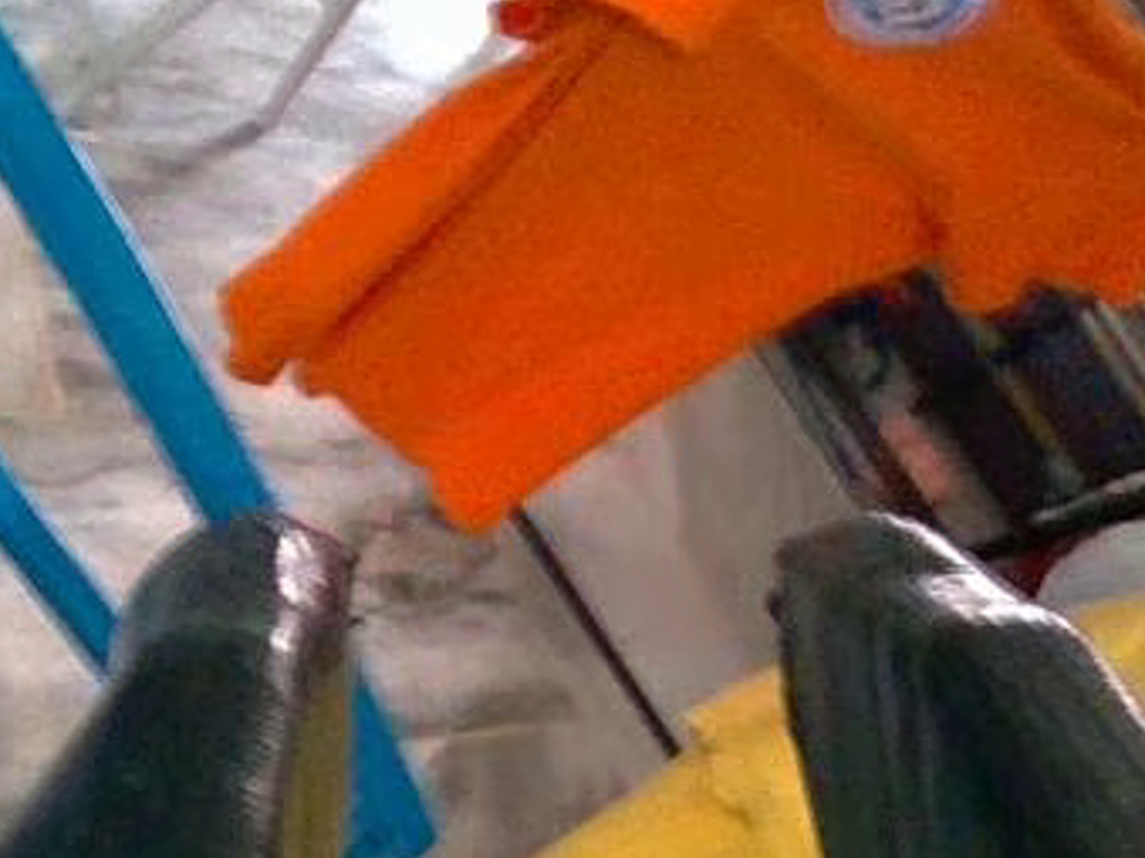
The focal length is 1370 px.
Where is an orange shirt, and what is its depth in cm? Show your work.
Pixel: (727, 140)
Edge pixels: (230, 352), (1138, 33)
Size in the image = √((1138 − 230)² + (352 − 33)²) = 962 px
Actual size ≈ 52.1 cm
Distance = focal length × actual size ÷ size in the image = 1370 × 52.1 ÷ 962 = 74.2 cm
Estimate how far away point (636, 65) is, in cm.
69.4
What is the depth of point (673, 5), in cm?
65.5
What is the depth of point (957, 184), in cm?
75.6
